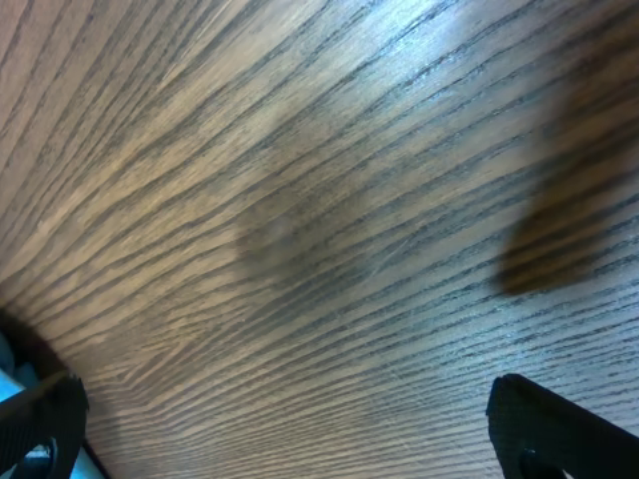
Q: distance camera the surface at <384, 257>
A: About 0.122 metres.
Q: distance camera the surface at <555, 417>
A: About 0.076 metres.
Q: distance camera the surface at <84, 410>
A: About 0.094 metres.
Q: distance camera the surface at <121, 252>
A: About 0.159 metres.
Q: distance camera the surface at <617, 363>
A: About 0.112 metres.
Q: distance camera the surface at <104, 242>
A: About 0.160 metres.
